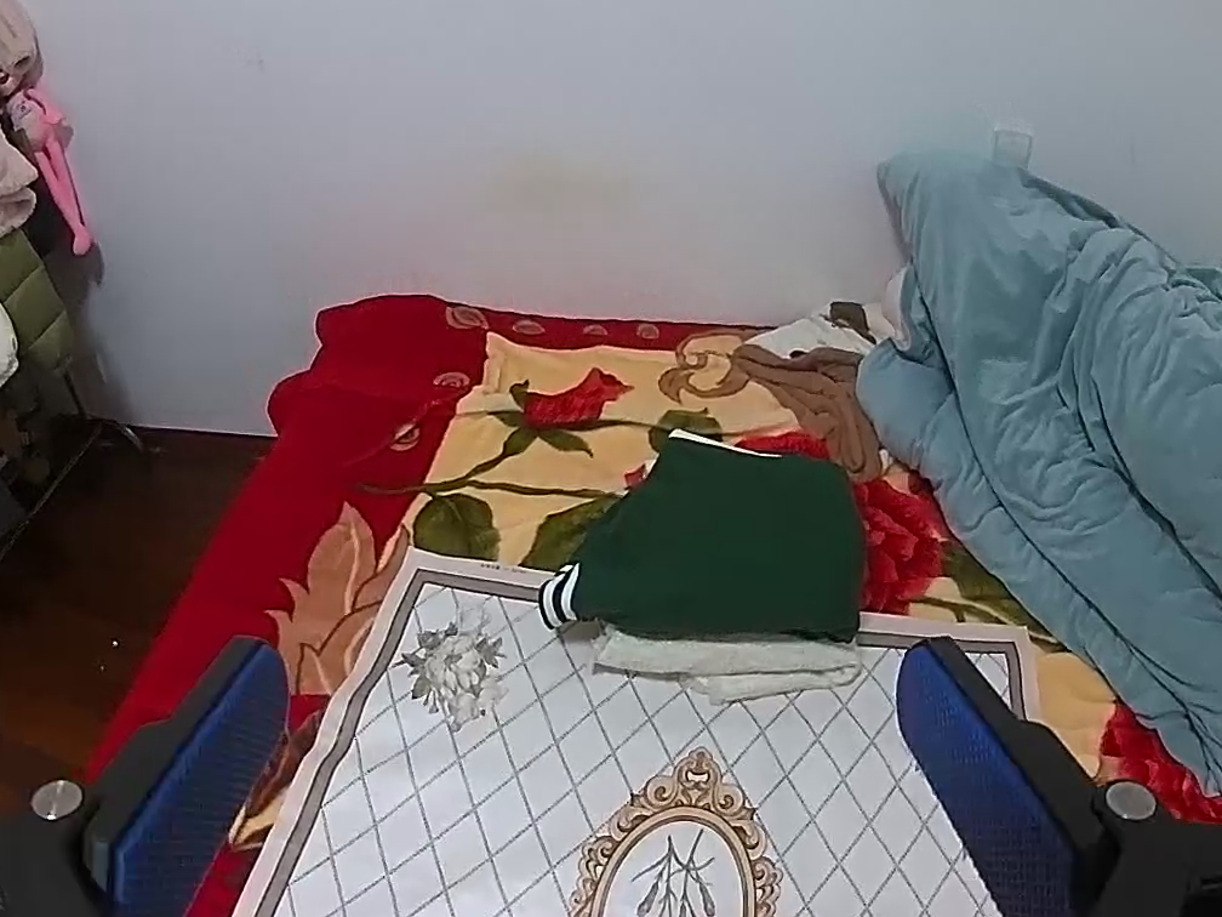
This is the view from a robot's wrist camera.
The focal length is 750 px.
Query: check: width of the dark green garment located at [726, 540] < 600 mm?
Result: yes
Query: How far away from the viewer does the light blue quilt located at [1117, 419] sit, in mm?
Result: The z-distance from the camera to the light blue quilt located at [1117, 419] is 730 mm.
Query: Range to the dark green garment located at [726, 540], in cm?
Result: The dark green garment located at [726, 540] is at a depth of 77.2 cm.
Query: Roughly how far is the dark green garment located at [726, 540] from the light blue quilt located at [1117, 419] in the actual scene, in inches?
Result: The dark green garment located at [726, 540] and the light blue quilt located at [1117, 419] are 20.0 in apart.
